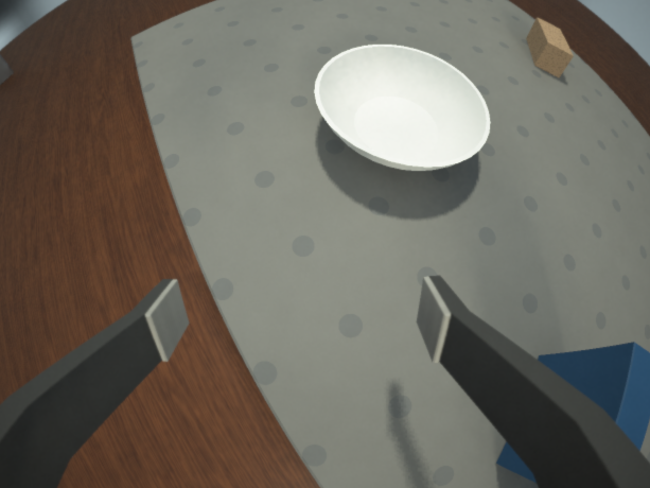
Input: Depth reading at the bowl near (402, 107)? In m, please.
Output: 0.231 metres
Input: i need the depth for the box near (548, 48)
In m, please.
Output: 0.247 metres
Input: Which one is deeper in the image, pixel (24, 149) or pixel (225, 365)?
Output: pixel (24, 149)
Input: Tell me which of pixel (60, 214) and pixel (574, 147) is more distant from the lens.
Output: pixel (60, 214)
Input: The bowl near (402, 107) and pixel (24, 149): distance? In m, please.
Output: 1.994 metres
